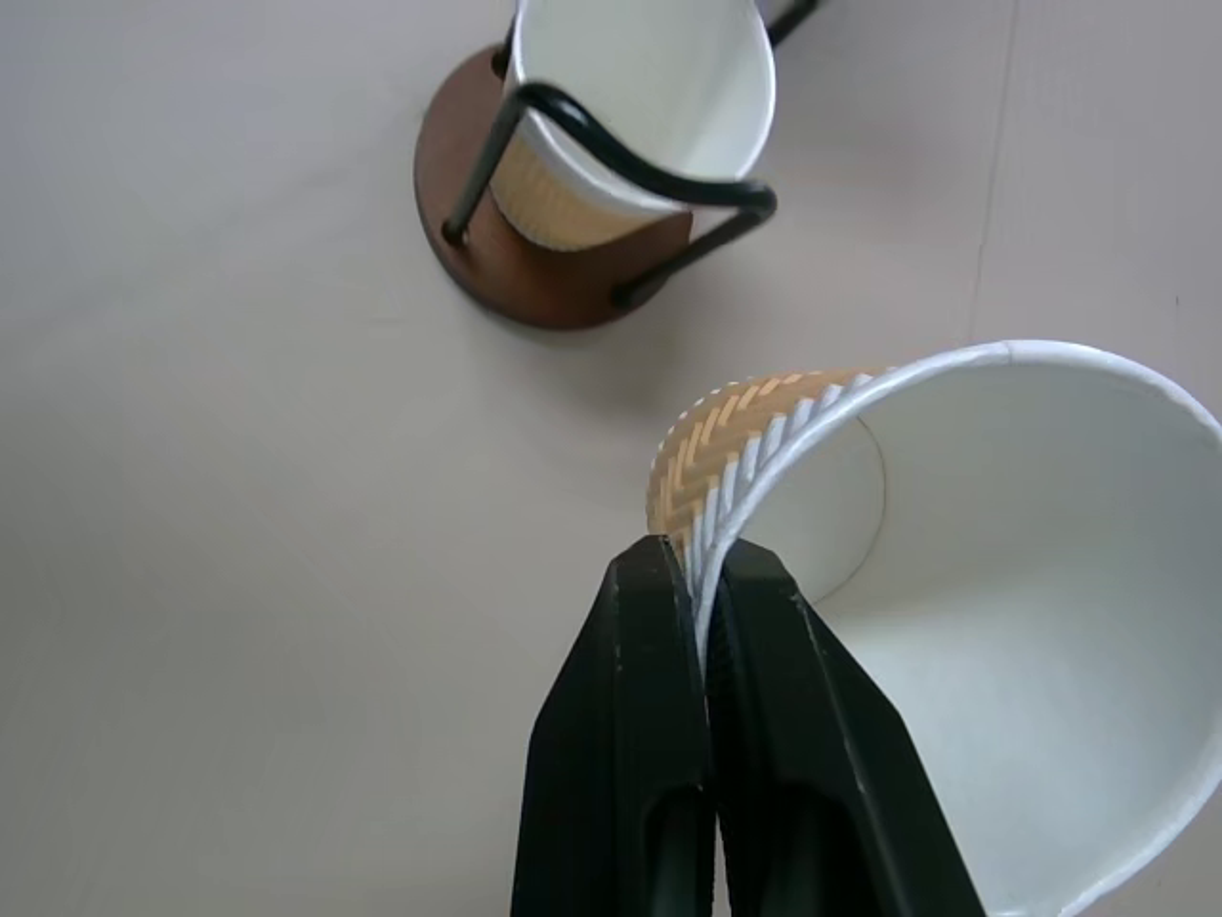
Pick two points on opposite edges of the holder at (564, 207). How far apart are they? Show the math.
Physical span ≈ 10.2 cm
Endpoints: (424, 119), (671, 275)
Span in the image = √((671 - 424)² + (275 - 119)²) = 292 px
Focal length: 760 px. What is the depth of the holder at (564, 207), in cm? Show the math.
Depth = focal length · physical span / span in the image = 760 · 10.2 / 292 = 26.5 cm
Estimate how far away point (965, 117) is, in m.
0.358
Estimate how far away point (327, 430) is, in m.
0.258
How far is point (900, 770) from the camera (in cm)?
6.1
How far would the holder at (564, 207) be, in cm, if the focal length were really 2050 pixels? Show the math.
Depth = focal length · physical span / span in the image = 2050 · 10.2 / 292 = 71.6 cm
